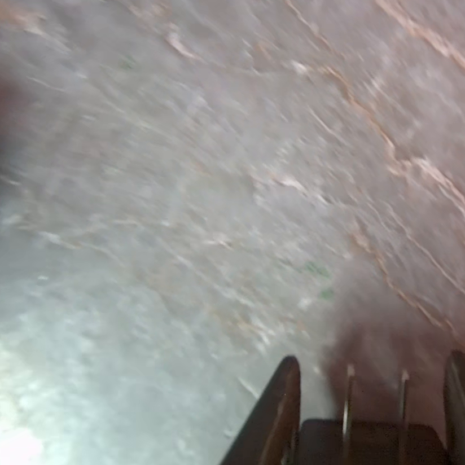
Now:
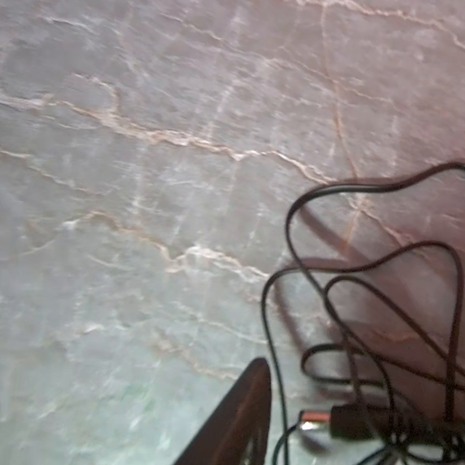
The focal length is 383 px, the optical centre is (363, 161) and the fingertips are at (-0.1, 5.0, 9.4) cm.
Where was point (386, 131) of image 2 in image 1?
out of view
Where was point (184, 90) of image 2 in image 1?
[460, 0]
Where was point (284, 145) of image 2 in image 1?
out of view
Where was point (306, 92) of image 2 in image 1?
out of view
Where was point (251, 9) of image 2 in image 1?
out of view
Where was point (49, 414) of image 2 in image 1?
[217, 244]
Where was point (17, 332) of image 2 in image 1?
[209, 144]
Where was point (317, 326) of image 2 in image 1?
out of view
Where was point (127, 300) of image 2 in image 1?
[336, 175]
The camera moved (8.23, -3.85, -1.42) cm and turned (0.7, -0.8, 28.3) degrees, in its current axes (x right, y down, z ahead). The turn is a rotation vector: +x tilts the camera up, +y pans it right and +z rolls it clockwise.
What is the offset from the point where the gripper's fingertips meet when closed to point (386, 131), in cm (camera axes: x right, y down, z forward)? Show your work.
Same point in image 1: out of view, so can't triangulate
Estimated depth ≈ 14.6 cm
Right of the camera = (x - centre x) · depth / focal length = (386 - 363) · 14.6 / 383 = 0.9 cm
Down from the camera = (y - centre y) · depth / focal length = (131 - 161) · 14.6 / 383 = -1.1 cm
Offset = (right, down, depth) - fingertips = (0.9, -1.1, 14.6) - (-0.1, 5.0, 9.4) = (1.0, -6.1, 5.2) cm
Is that point where the fingertips would close? no
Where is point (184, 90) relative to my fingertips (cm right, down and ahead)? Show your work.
Same point in image 1: (460, 0)
Lens distortion: small
With the camera's turn undone = (460, 0) rotated by (-0.7, 0.8, -28.3) degrees = (378, -23)
Parallax in x = 378 - 184 = 194 px
Pixels from centre = 378 - 363 = 15 px
Depth = (focal length · move right - pixels from centre · move ahead) / parallax = (383 · 8.23 - 15 · (-1.42)) / 194 = (3152.09 - (-21.3)) / 194 = 3173.39 / 194 = 16.4 cm
Right of the camera = (x - centre x) · depth / focal length = (184 - 363) · 16.4 / 383 = -7.7 cm
Down from the camera = (y - centre y) · depth / focal length = (90 - 161) · 16.4 / 383 = -3.0 cm
Offset = (right, down, depth) - fingertips = (-7.7, -3.0, 16.4) - (-0.1, 5.0, 9.4) = (-7.6, -8.0, 7.0) cm
Is that point where the fingertips would close? no
